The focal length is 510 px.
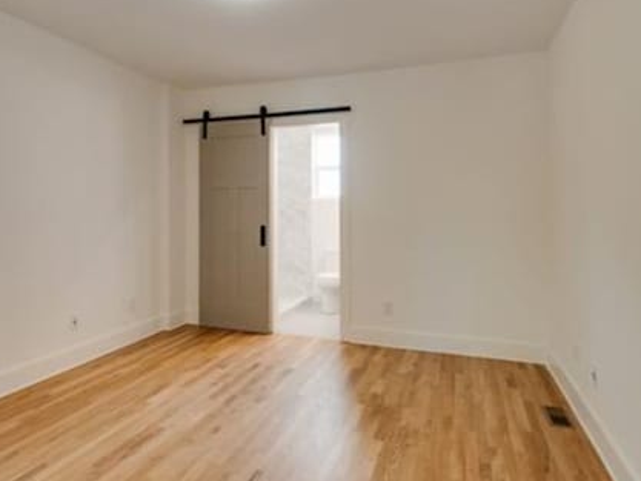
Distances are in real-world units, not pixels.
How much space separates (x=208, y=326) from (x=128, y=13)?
3.16m

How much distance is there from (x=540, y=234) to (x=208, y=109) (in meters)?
3.29

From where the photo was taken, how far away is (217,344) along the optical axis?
457 centimetres

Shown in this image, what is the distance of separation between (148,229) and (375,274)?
2.19 m

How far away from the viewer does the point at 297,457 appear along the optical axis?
101 inches

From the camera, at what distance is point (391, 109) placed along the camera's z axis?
15.0ft

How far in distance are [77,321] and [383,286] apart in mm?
2608

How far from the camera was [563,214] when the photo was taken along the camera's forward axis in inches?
149

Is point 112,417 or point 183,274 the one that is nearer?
point 112,417

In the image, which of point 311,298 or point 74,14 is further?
point 311,298

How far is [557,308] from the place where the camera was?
405 cm

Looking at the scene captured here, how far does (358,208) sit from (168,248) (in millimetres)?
1951

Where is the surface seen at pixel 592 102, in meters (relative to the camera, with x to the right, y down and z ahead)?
(1.44, -0.75, 2.87)

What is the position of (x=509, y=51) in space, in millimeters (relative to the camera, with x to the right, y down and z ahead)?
(1479, -1500, 4153)

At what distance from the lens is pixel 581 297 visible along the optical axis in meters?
3.25

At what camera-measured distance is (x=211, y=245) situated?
521cm

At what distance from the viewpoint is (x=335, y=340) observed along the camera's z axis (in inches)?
189

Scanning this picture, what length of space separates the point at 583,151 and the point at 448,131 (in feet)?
4.88

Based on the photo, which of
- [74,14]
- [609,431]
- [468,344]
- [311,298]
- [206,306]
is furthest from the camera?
[311,298]

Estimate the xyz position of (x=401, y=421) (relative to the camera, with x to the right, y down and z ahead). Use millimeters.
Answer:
(459, 1048, 3037)

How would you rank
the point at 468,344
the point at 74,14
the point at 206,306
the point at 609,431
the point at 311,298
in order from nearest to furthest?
the point at 609,431
the point at 74,14
the point at 468,344
the point at 206,306
the point at 311,298

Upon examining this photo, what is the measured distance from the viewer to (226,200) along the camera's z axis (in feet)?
16.8

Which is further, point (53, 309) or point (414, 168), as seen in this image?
point (414, 168)
